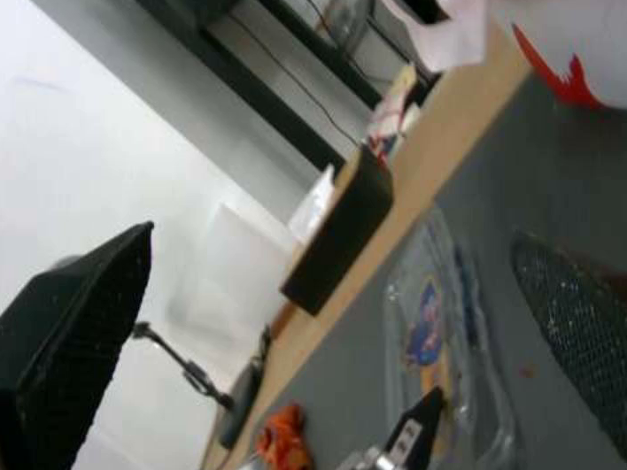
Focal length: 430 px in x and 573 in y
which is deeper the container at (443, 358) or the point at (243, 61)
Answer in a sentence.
Comparing the point at (243, 61) and the container at (443, 358), the more distant object is the point at (243, 61).
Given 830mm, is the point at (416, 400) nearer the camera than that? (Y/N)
Y
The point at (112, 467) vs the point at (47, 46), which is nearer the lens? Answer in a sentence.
Out of the point at (112, 467) and the point at (47, 46), closest to the camera is the point at (47, 46).
